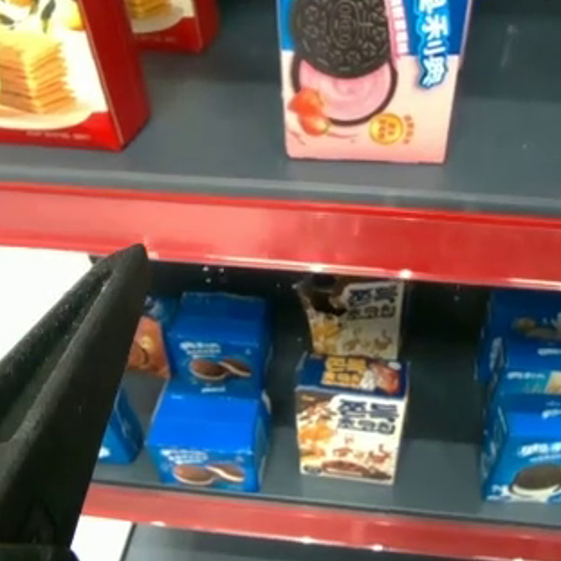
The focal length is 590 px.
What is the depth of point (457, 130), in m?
0.376
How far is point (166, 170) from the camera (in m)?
0.346
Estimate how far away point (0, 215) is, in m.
0.346
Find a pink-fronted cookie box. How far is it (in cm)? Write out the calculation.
Location: (374, 26)
Endpoints: (282, 67), (459, 67)
Size in pixels = 459 - 282 = 177 px
Real size ≈ 9.5 cm
Distance = focal length · real size / size in pixels = 590 · 9.5 / 177 = 31.7 cm
